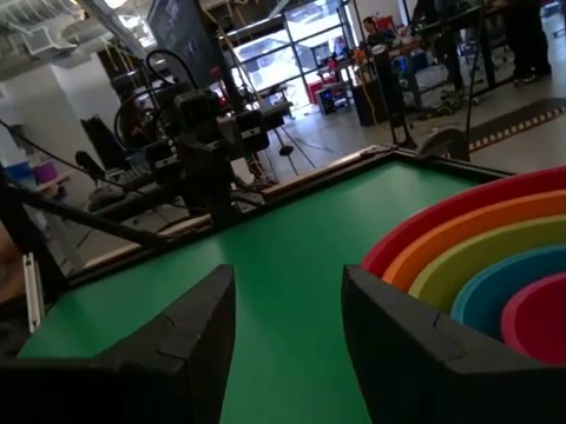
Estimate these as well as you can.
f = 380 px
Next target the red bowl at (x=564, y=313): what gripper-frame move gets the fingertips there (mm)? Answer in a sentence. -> That's 176 millimeters to the right, 80 millimeters down and 95 millimeters forward.
